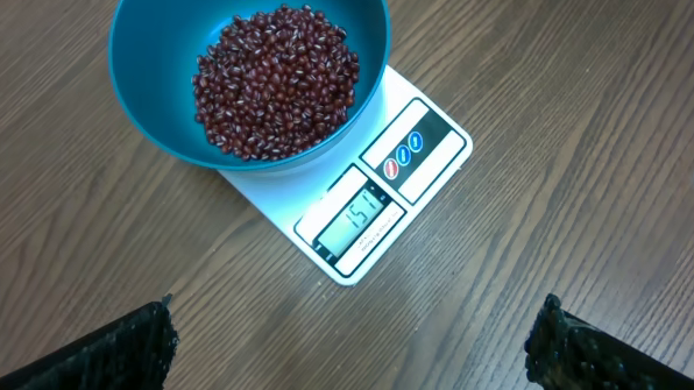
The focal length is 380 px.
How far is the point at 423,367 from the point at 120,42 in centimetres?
29.4

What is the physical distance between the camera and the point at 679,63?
0.310m

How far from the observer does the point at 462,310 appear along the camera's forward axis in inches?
11.07

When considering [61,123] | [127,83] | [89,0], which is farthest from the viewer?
[89,0]

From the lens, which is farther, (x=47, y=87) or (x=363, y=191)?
(x=47, y=87)

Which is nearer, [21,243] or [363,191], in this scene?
[363,191]

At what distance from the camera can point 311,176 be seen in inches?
11.28

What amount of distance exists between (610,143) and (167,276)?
0.371 metres

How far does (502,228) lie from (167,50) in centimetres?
28.0

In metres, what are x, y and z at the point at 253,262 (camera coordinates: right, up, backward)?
(-0.073, -0.052, -0.297)

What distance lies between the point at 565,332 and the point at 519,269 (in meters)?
0.219

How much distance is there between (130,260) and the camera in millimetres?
303

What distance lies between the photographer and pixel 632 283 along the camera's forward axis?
278mm

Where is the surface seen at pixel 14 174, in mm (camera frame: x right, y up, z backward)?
(-279, 18, -324)

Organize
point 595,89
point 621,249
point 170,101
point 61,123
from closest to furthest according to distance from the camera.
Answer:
1. point 170,101
2. point 621,249
3. point 595,89
4. point 61,123

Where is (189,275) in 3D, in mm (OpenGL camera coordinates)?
(-123, -62, -298)

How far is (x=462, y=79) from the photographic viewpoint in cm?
31.8

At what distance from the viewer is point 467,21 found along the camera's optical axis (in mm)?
329

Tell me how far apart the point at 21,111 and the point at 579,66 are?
485mm

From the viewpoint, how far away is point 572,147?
301 millimetres

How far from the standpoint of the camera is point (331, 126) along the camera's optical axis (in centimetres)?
26.4

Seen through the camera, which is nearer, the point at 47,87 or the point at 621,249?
the point at 621,249

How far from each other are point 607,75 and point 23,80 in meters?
0.510
